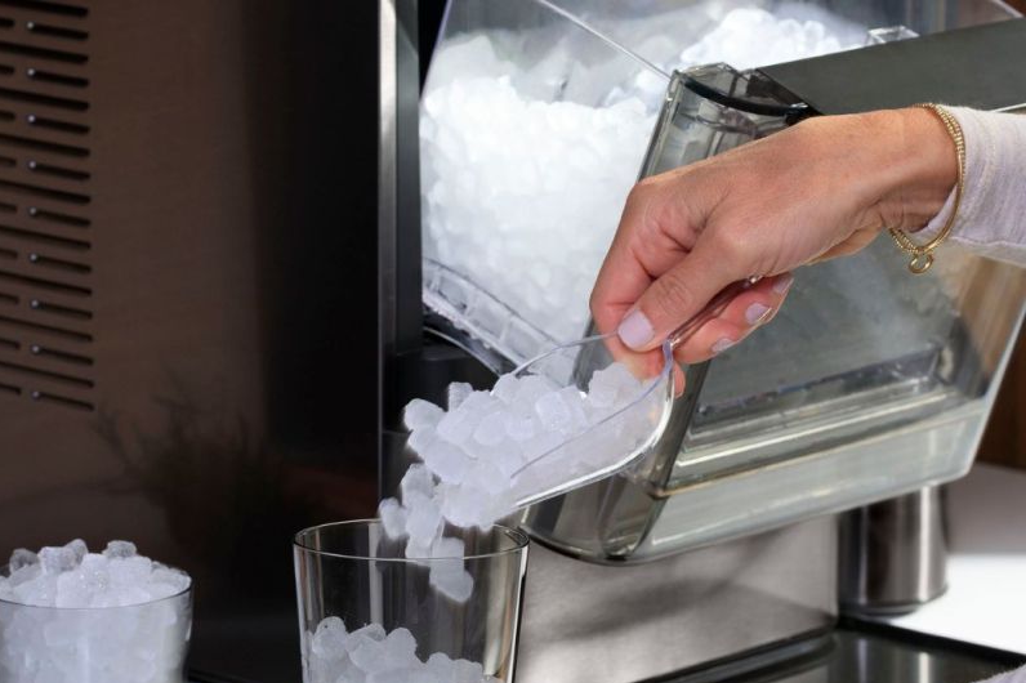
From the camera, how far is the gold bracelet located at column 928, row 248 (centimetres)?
87.0 centimetres.

